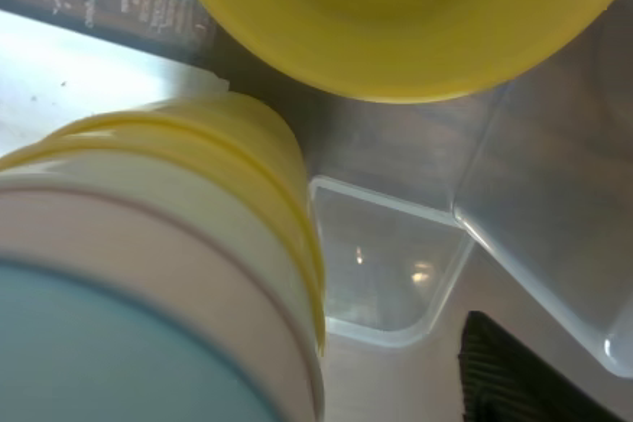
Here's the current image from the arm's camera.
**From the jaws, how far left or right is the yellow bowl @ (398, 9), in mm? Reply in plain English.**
Taken left-right from the claw, the yellow bowl @ (398, 9) is located 24 mm to the right.

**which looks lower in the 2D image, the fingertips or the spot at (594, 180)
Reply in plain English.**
The fingertips are lower in the 2D image.

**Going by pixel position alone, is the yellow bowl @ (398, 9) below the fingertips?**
No.

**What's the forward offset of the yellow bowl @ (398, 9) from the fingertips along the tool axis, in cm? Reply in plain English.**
To be level with the yellow bowl @ (398, 9), the gripper must still advance 9.4 cm.

